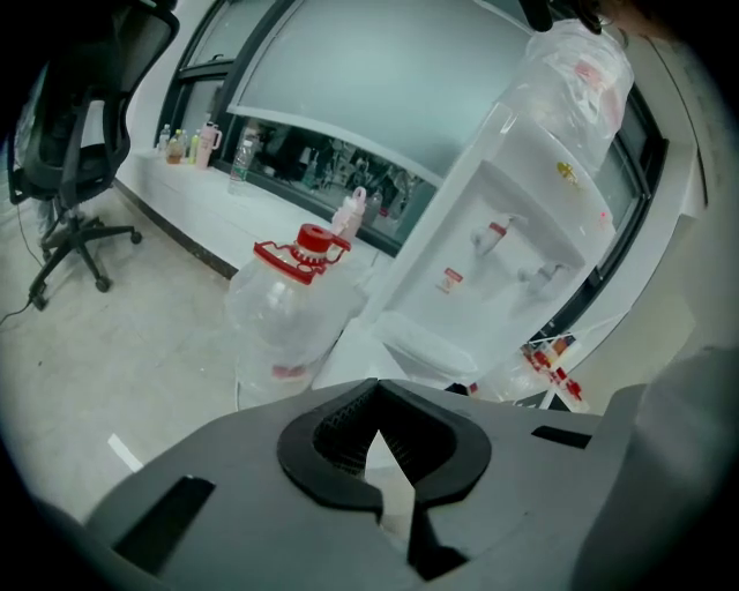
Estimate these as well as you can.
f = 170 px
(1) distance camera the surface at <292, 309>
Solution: 289 mm
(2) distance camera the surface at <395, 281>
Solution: 280 mm
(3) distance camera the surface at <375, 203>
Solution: 931 mm
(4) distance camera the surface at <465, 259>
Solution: 262 mm
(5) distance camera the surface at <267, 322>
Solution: 277 mm
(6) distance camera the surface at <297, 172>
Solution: 847 mm
